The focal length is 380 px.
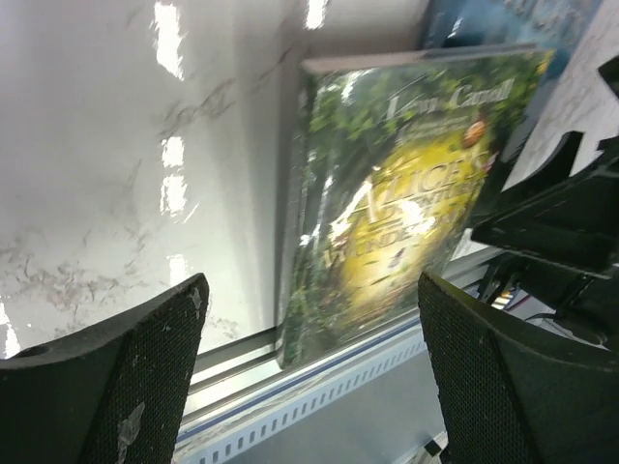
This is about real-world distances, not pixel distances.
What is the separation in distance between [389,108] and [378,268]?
11.6cm

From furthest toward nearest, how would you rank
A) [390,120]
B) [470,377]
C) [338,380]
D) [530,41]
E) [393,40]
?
[338,380], [530,41], [393,40], [390,120], [470,377]

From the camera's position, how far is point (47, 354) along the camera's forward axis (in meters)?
0.077

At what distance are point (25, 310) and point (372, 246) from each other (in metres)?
0.173

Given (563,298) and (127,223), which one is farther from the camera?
(563,298)

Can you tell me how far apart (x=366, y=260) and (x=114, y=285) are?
13.8 centimetres

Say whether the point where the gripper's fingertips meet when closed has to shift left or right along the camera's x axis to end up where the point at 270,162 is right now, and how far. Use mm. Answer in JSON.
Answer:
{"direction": "left", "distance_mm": 21}

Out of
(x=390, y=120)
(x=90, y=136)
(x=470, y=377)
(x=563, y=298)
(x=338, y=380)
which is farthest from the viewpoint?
(x=563, y=298)

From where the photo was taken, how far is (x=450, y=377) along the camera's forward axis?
115 millimetres

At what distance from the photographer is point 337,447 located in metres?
0.468

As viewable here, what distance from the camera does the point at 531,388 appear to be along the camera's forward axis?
71 millimetres

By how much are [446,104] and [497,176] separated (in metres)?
0.147

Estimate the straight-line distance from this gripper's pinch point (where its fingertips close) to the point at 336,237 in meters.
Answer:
0.056

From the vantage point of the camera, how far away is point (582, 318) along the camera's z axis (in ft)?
1.417

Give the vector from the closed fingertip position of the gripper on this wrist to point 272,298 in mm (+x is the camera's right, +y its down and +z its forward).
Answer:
(-27, 24, 102)

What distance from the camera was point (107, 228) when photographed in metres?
0.163

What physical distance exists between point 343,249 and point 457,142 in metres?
0.084

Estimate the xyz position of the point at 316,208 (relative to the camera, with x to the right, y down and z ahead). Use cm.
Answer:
(0.1, -1.2, 17.8)

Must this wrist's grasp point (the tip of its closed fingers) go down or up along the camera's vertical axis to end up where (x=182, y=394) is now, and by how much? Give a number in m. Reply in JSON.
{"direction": "down", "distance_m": 0.034}

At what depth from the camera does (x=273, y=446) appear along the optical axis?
359mm

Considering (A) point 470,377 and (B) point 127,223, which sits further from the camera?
(B) point 127,223

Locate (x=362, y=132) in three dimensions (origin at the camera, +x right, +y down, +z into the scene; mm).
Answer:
(20, -43, 161)

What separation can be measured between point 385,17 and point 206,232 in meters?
0.141

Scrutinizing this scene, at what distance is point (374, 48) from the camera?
19.6 centimetres

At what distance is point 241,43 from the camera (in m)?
0.156

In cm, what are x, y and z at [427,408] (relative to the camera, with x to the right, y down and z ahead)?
(18.9, 29.4, 63.3)
